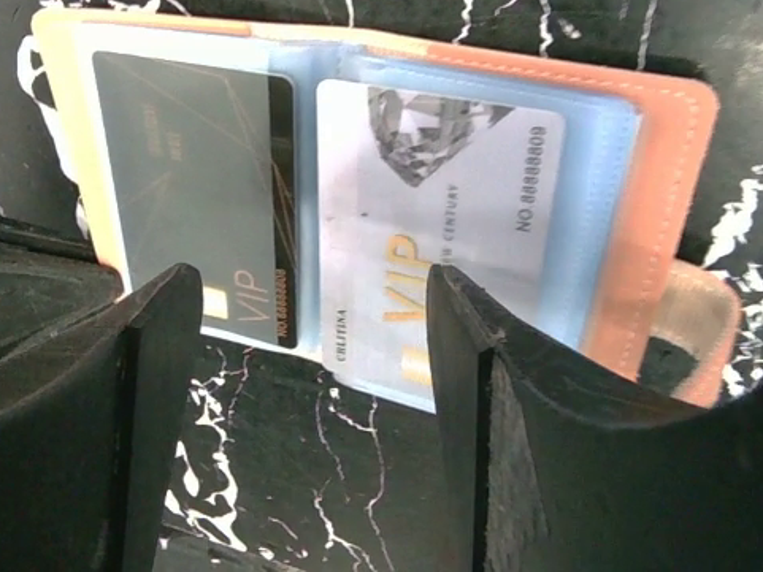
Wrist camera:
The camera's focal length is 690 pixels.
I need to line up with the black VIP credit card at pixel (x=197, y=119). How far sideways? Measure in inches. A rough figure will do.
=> 1 to the left
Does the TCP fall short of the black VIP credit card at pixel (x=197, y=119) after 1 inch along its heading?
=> yes
